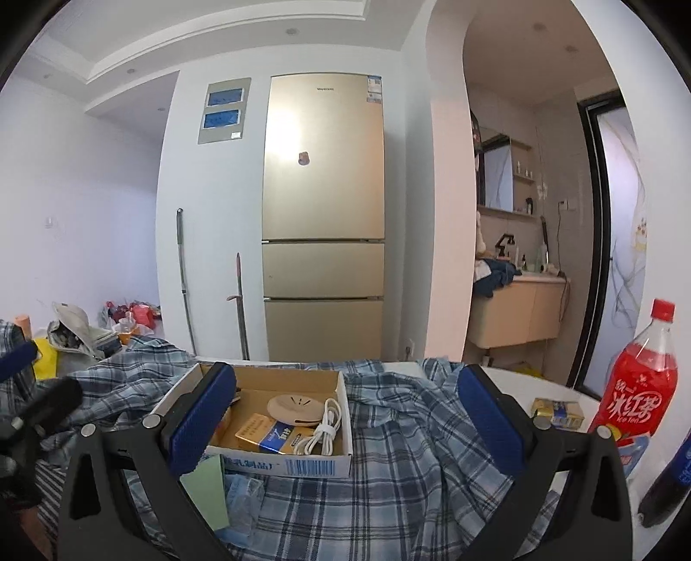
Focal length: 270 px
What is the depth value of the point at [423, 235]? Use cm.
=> Depth: 134.4 cm.
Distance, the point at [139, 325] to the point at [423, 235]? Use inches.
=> My estimate is 114.0 in.
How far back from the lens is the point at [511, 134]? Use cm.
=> Somewhere near 151.5 cm.
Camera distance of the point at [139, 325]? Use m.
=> I'd say 2.248 m.
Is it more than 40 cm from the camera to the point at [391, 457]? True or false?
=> False.
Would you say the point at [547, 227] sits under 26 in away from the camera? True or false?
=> False.
